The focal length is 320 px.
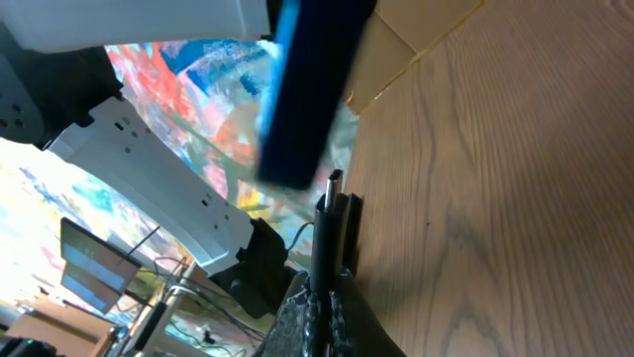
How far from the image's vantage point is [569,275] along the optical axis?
22.8 centimetres

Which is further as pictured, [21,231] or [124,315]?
[124,315]

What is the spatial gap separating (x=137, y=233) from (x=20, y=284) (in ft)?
4.736

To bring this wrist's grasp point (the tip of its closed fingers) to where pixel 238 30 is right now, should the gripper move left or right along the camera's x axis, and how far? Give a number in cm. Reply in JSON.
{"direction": "left", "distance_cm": 4.7}

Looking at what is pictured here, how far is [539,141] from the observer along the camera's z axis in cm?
31.9

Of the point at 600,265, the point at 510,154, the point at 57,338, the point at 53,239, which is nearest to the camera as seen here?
the point at 600,265

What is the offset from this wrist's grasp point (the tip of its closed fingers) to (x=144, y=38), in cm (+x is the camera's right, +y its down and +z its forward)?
(-11.2, -12.7, 11.6)

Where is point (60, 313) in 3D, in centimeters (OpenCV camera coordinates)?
(-187.6, 101.6, 236.0)

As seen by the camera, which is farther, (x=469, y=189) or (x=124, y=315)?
(x=124, y=315)

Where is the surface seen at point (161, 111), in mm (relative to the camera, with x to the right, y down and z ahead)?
(-488, -210, 1029)

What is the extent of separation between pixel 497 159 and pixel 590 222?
128 millimetres

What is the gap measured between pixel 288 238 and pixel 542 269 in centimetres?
111.5

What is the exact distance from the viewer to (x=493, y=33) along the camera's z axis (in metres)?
0.519

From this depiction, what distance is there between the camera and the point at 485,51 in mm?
509

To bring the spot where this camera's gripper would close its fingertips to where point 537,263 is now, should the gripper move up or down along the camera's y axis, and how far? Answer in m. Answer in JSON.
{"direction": "down", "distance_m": 0.033}

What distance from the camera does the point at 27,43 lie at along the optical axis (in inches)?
8.52

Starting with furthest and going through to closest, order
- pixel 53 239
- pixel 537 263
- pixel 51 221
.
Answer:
pixel 53 239 → pixel 51 221 → pixel 537 263

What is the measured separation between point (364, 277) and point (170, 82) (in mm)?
827

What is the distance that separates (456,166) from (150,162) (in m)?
0.349

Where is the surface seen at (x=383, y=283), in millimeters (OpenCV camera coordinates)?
(85, 129, 389)

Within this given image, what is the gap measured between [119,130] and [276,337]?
291mm

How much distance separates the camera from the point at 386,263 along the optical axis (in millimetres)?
405

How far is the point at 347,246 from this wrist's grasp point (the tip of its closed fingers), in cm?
40.0

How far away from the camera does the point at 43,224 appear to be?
1582 millimetres

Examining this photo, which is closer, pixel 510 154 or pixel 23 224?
pixel 510 154

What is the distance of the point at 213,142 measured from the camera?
3.522 ft

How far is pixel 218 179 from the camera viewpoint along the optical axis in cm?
118.3
